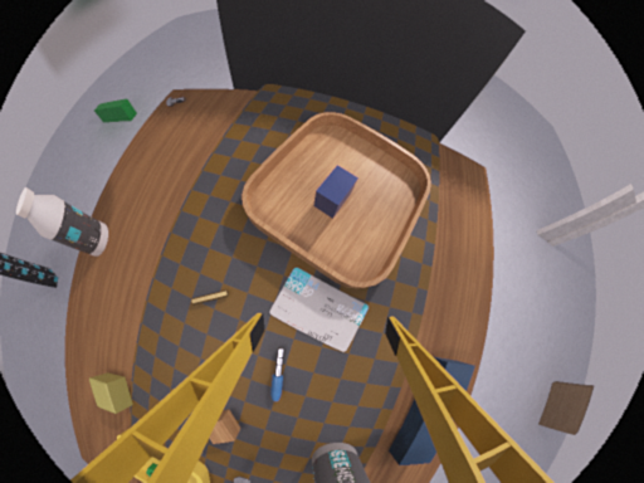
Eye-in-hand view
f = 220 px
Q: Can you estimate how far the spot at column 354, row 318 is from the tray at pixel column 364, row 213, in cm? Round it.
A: About 11 cm.
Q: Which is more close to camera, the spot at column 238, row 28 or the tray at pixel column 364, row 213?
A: The tray at pixel column 364, row 213.
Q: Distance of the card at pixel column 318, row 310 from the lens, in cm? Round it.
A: About 21 cm.
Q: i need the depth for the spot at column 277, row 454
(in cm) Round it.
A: About 15 cm.
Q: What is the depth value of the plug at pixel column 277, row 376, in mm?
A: About 177 mm.
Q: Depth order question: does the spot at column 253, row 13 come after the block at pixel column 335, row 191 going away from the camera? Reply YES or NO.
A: YES.
